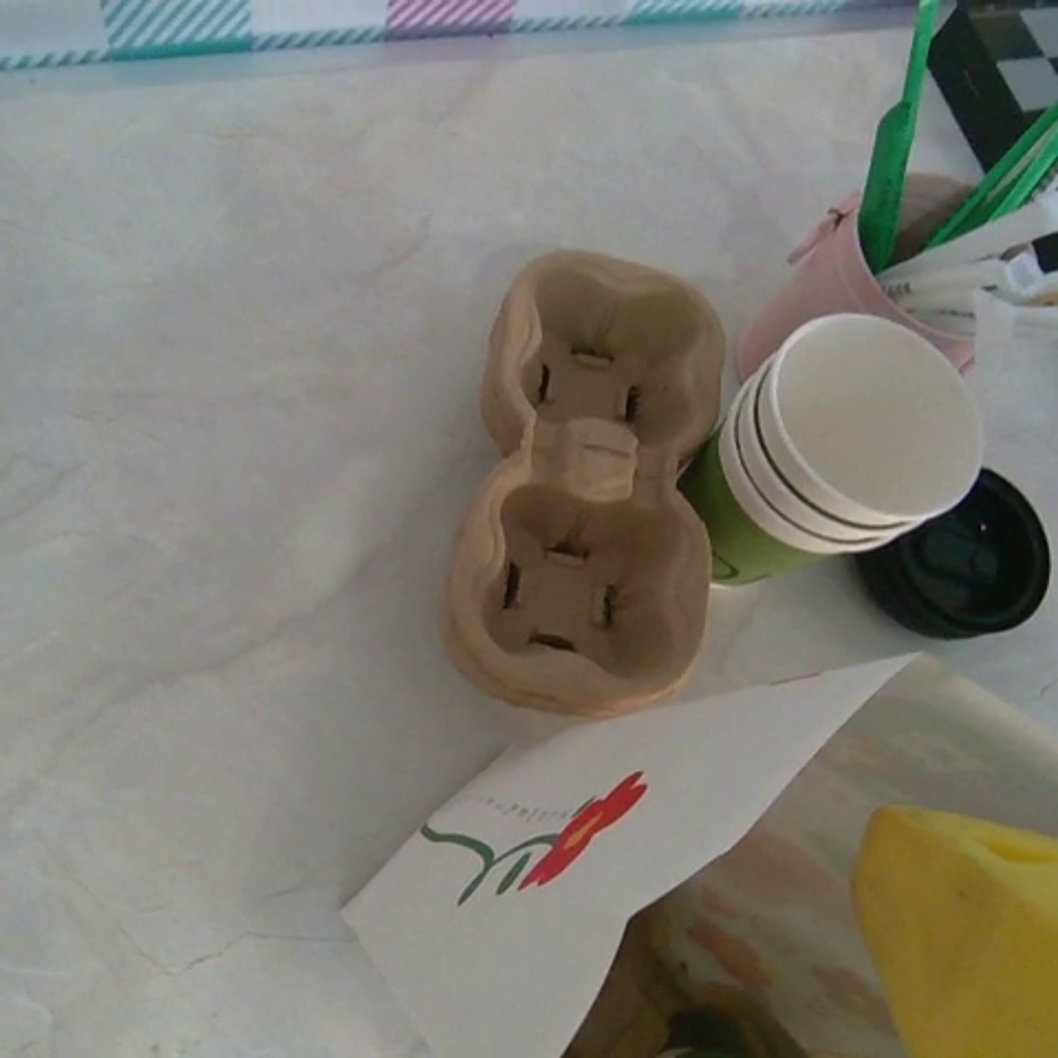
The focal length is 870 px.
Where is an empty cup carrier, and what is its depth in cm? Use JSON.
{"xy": [578, 474], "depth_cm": 37.6}
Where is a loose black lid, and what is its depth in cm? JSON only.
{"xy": [957, 556], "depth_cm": 45.0}
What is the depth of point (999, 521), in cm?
45.1
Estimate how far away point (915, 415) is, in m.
0.349
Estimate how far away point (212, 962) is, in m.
0.365
